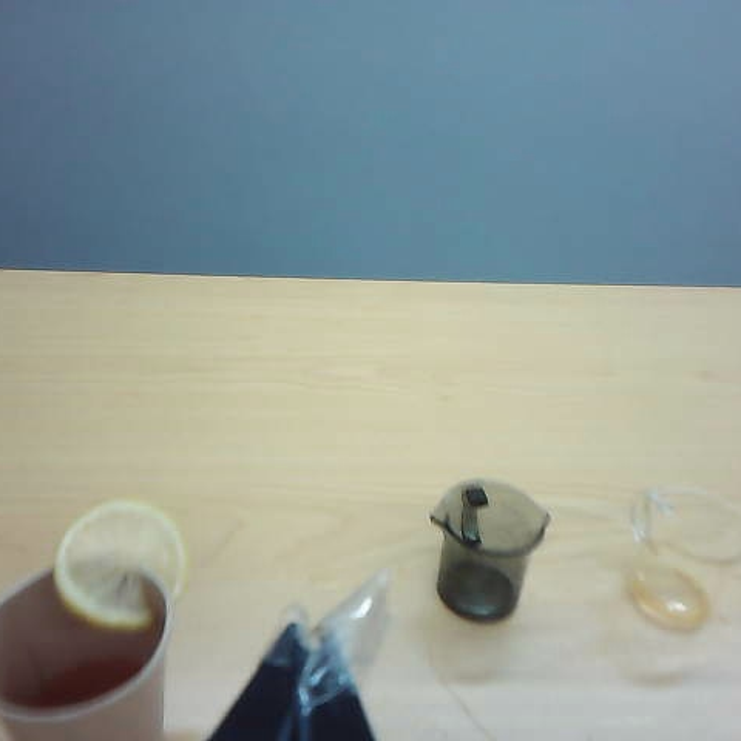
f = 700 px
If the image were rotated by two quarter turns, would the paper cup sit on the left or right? Right
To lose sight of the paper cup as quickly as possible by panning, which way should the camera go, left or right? Right
